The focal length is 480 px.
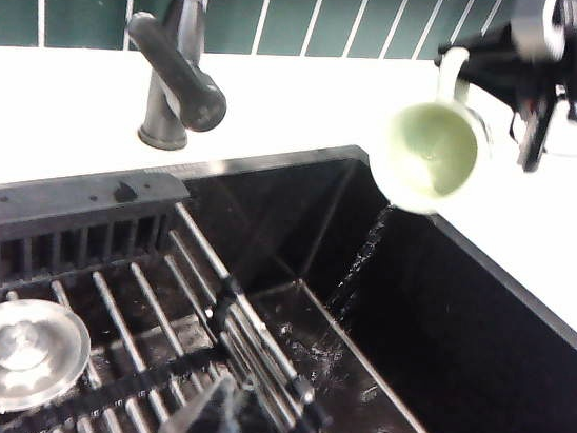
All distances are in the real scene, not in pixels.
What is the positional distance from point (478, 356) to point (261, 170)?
0.283 m

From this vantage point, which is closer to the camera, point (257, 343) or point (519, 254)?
point (257, 343)

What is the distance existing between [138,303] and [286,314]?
0.797 ft

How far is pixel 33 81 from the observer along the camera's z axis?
427 mm

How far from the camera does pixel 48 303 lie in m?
0.355

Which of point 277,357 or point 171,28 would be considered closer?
point 277,357

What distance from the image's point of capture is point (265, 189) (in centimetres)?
50.1

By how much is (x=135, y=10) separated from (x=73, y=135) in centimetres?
13.3

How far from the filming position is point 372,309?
574 mm

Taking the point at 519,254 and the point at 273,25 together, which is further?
the point at 273,25

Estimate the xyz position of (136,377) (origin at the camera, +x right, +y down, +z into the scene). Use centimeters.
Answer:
(-10.8, 11.5, 34.4)

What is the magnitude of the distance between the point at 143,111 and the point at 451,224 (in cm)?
34.3

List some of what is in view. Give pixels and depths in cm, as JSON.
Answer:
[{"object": "round silver drain cover", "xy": [16, 351], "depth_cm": 31.4}, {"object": "dark rack bars", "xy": [127, 335], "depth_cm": 36.7}, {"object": "sink", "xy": [402, 319], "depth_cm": 54.2}, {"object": "mug", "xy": [431, 154], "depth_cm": 39.5}]

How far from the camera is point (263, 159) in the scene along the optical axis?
492 millimetres

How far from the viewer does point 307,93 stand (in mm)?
642

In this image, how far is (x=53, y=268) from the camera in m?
0.377

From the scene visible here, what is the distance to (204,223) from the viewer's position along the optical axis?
0.479m

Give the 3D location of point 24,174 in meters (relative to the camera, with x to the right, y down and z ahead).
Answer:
(-0.207, -0.033, 0.375)
